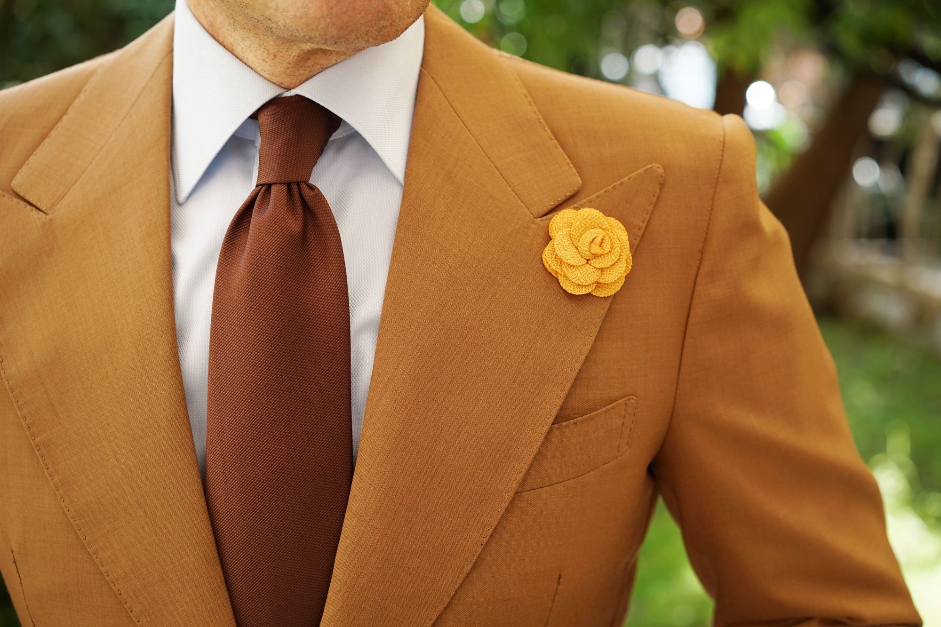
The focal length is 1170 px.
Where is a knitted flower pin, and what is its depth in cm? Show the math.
Position in the image: (587, 251)
Edges: (555, 215), (618, 289)
Size in pixels = sqrt((618 - 555)^2 + (289 - 215)^2) = 97 px
Real size ≈ 5.4 cm
Distance = focal length * real size / size in pixels = 1170 * 5.4 / 97 = 65.1 cm
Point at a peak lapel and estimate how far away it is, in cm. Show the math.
Position in the image: (463, 337)
Edges: (406, 624), (514, 78)
Size in pixels = sqrt((514 - 406)^2 + (624 - 78)^2) = 557 px
Real size ≈ 30.4 cm
Distance = focal length * real size / size in pixels = 1170 * 30.4 / 557 = 63.9 cm
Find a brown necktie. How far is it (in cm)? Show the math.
Position in the image: (281, 382)
Edges: (274, 623), (289, 96)
Size in pixels = sqrt((289 - 274)^2 + (623 - 96)^2) = 527 px
Real size ≈ 28.4 cm
Distance = focal length * real size / size in pixels = 1170 * 28.4 / 527 = 63.1 cm
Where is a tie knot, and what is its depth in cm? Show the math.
Position in the image: (291, 138)
Edges: (271, 183), (309, 100)
Size in pixels = sqrt((309 - 271)^2 + (183 - 100)^2) = 91 px
Real size ≈ 5.1 cm
Distance = focal length * real size / size in pixels = 1170 * 5.1 / 91 = 65.6 cm
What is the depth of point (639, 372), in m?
0.660
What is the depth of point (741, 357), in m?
0.671
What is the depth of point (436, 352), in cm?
63.2
